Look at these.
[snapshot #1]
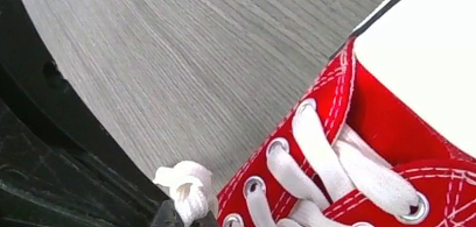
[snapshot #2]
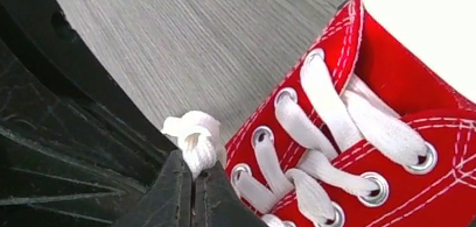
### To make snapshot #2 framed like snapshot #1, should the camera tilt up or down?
Up.

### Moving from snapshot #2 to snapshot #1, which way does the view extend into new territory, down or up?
Up.

